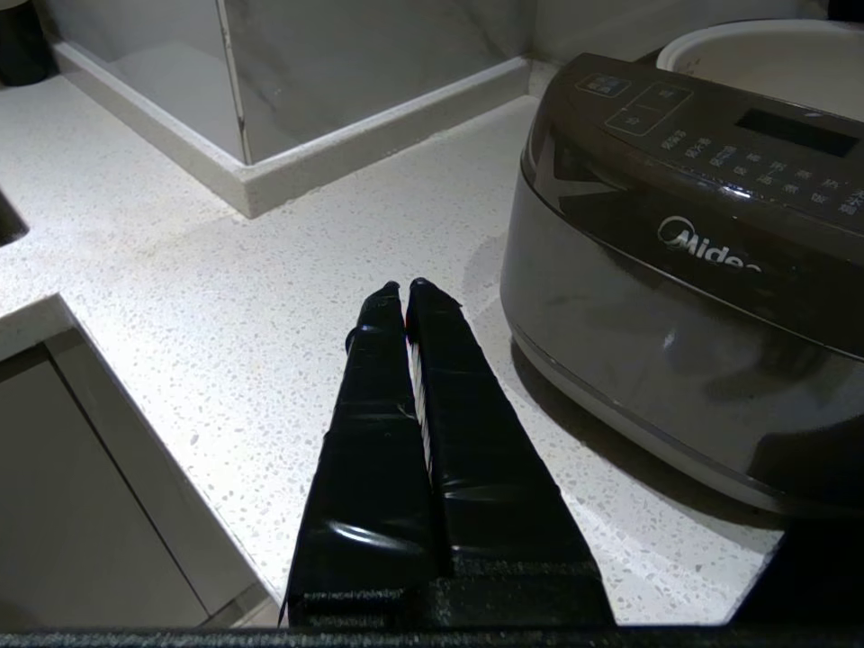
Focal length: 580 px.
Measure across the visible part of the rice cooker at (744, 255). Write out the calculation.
Real size ≈ 17.4 cm
Edge pixels: (688, 473), (785, 102)
Size in the image = √((785 - 688)² + (473 - 102)²) = 383 px
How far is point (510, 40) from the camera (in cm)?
66.3
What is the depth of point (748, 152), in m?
0.22
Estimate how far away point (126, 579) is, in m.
0.74
